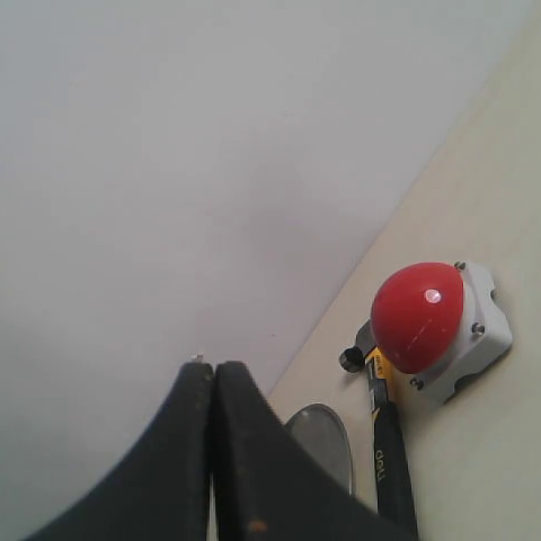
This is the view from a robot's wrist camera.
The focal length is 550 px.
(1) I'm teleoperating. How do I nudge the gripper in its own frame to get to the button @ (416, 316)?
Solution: right by 15.5 cm, down by 11.8 cm and forward by 26.6 cm
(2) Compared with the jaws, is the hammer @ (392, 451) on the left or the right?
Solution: right
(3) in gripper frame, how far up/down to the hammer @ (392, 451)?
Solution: down by 23.2 cm
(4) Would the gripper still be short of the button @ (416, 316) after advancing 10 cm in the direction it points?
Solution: yep
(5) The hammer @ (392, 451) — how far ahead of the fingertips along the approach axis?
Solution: 25.5 cm
